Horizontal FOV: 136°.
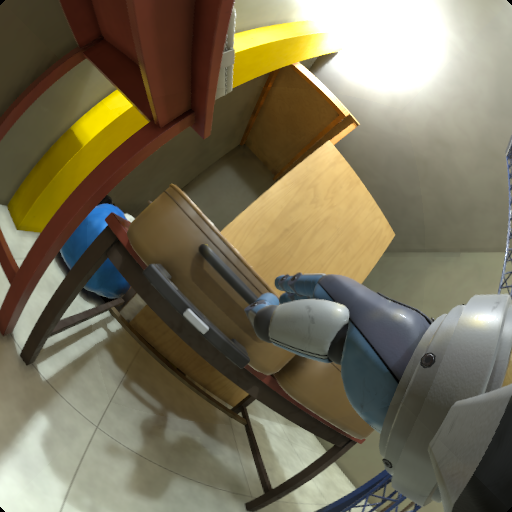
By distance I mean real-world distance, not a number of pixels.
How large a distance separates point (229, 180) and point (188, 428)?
2660 millimetres

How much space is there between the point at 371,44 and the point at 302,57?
72.6 centimetres

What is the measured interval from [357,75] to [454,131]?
3.398ft

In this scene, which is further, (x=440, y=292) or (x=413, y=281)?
(x=413, y=281)

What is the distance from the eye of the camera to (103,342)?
0.651 m

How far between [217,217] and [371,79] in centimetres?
236.0

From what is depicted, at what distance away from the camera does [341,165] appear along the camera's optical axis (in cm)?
124.5

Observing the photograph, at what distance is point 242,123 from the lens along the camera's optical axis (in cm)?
208.9

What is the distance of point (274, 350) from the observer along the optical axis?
0.299m

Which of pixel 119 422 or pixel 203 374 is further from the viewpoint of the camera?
pixel 203 374

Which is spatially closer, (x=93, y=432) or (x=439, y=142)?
(x=93, y=432)

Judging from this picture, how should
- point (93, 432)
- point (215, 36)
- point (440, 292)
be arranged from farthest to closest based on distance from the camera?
point (440, 292) > point (93, 432) > point (215, 36)

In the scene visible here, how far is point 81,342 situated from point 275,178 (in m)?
2.747

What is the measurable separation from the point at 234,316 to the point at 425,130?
2.245 meters

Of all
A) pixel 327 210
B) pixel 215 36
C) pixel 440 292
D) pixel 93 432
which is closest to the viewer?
pixel 215 36

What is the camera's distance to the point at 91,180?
0.310 m

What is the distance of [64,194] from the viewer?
66.5 cm

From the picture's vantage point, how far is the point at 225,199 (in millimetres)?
2690

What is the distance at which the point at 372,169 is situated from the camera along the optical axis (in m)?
2.220

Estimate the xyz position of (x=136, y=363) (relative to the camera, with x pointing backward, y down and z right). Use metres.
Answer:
(-0.738, 0.455, -0.506)

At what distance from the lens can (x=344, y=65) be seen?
1382mm

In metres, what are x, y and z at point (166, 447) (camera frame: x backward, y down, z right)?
(-0.452, 0.610, -0.285)

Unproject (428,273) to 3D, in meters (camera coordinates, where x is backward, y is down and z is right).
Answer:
(-2.078, 0.217, 2.142)
